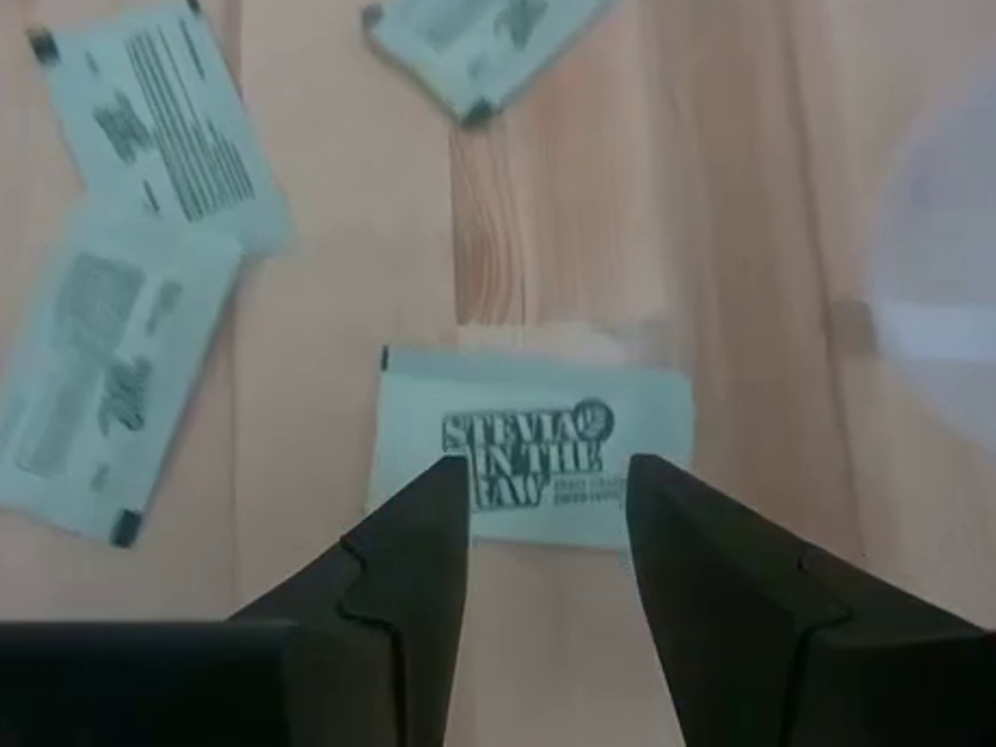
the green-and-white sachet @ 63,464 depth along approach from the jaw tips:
23 mm
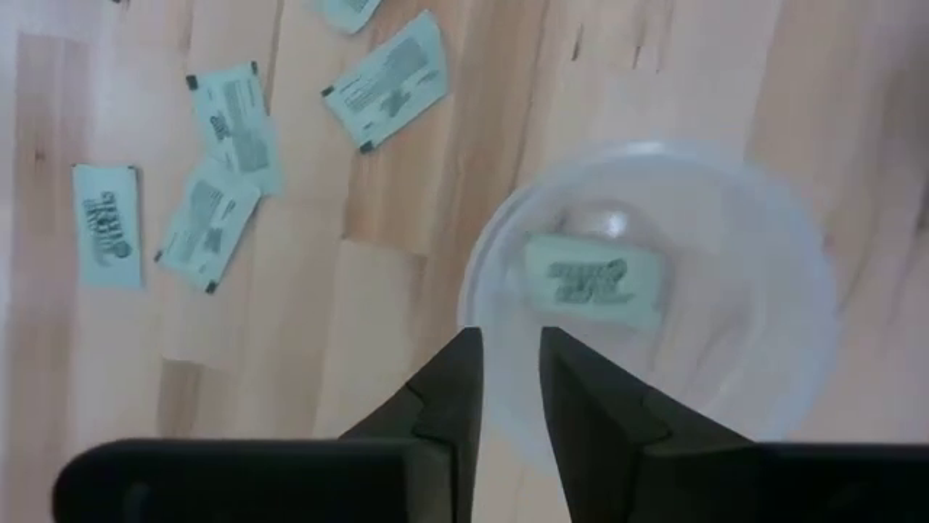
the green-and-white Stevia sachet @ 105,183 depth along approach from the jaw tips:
142 mm
